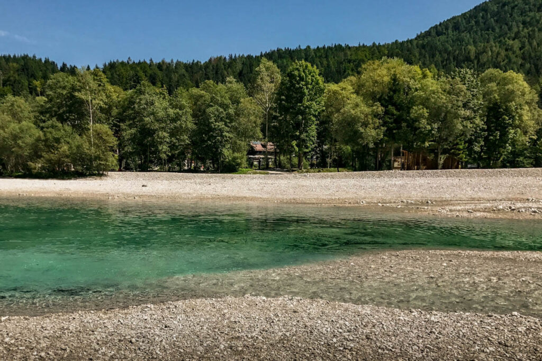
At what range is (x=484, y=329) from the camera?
7.51 m

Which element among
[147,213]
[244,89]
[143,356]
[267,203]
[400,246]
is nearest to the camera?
[143,356]

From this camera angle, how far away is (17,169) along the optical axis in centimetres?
5750

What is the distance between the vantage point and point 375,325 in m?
7.67

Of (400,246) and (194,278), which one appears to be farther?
(400,246)

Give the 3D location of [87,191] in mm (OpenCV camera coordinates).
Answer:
(-19285, 1113, 40031)

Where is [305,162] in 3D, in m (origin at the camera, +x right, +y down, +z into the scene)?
(6.06, -3.19, 67.56)

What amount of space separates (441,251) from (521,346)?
8799 mm

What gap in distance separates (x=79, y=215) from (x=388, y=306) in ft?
75.2

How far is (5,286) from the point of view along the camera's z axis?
35.7ft

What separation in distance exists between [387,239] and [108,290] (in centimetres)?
1256

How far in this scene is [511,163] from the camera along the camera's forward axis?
66500 millimetres

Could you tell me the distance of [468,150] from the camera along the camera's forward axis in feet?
189

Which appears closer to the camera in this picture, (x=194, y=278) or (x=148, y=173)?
(x=194, y=278)

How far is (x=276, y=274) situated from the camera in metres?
12.1

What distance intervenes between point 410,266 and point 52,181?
154ft

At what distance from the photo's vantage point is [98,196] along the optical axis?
36.9 m

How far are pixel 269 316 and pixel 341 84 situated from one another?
61.0 metres

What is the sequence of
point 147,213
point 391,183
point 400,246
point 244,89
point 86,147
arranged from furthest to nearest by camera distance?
1. point 244,89
2. point 86,147
3. point 391,183
4. point 147,213
5. point 400,246

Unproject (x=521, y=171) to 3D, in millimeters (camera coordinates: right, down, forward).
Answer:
(26354, -946, 40031)

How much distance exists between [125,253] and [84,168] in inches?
1569

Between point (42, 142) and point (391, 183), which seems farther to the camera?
point (42, 142)

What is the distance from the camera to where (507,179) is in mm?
37281
